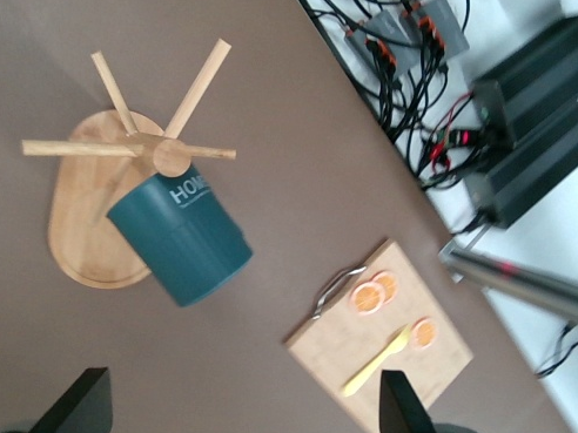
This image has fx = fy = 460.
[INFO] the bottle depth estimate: Not visible.
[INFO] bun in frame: No.
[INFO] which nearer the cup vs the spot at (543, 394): The cup.
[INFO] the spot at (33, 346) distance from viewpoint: 54cm.
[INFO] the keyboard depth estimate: Not in the image.
